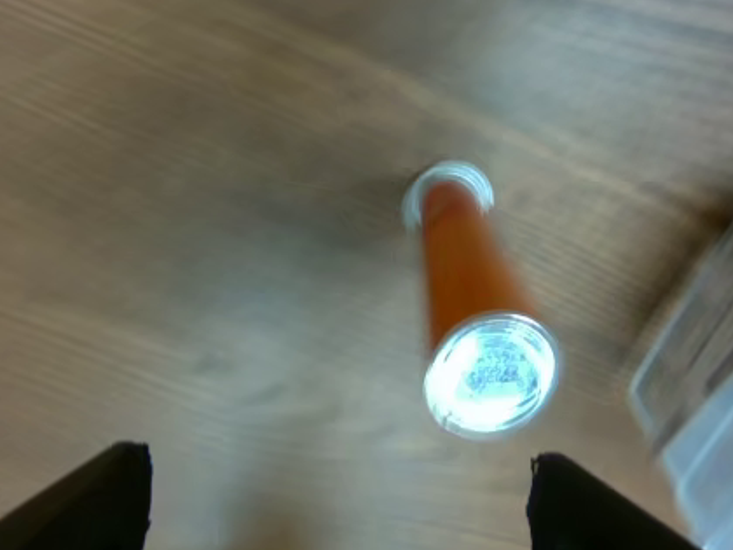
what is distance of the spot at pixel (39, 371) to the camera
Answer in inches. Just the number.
12
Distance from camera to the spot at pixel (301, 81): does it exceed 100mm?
yes
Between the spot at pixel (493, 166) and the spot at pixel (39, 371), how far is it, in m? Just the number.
0.25
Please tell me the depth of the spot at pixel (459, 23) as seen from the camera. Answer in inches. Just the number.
9
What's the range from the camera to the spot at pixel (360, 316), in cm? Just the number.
27
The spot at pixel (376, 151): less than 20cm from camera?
no
